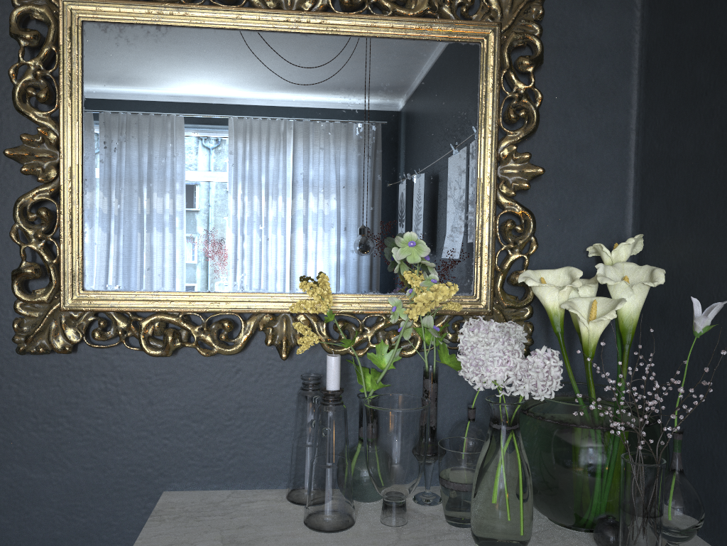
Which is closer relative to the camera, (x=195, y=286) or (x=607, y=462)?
(x=607, y=462)

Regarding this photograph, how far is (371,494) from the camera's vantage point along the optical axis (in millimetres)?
1229

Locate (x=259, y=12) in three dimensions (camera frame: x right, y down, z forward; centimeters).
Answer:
(-20, -53, 123)

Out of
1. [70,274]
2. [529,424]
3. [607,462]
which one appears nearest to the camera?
[607,462]

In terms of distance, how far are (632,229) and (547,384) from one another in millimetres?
582

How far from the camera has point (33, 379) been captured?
126cm

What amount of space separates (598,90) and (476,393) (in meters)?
0.70

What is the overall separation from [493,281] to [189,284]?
2.03 feet

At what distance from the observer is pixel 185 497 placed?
1.27 m

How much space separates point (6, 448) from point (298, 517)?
1.99ft

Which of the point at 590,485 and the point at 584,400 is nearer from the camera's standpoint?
the point at 590,485

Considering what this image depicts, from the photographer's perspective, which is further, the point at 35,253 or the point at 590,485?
the point at 35,253

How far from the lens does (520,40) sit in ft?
4.23

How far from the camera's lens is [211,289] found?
1.27m

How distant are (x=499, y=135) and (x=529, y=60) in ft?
0.52

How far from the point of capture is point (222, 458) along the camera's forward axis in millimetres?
1306

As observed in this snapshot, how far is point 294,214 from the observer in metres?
1.27

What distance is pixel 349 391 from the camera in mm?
1326

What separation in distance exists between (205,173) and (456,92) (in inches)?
21.2

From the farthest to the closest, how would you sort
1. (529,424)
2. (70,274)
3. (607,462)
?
(70,274) > (529,424) > (607,462)

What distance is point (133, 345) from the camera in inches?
50.2

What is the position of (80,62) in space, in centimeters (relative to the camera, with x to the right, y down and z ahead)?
(-54, -42, 121)

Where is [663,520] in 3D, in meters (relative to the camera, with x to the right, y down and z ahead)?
(0.48, 0.38, 1.01)
